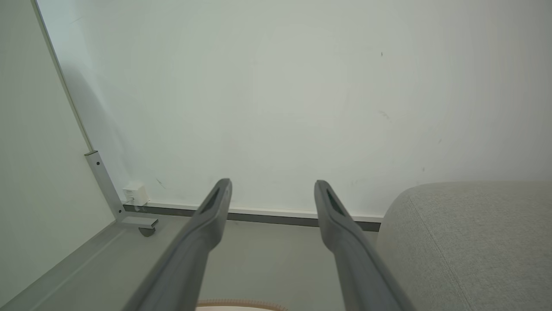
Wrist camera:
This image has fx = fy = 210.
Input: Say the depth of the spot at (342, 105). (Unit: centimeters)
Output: Approximately 63 cm.
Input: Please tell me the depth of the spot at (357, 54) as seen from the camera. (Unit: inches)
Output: It's roughly 22 in from the lens.
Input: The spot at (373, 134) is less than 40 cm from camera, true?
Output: No
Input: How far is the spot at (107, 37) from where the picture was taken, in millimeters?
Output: 708 mm or so.
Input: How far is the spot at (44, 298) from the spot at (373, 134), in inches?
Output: Approximately 47 in.
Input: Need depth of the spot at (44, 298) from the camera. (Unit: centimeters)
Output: I'd estimate 65 cm.
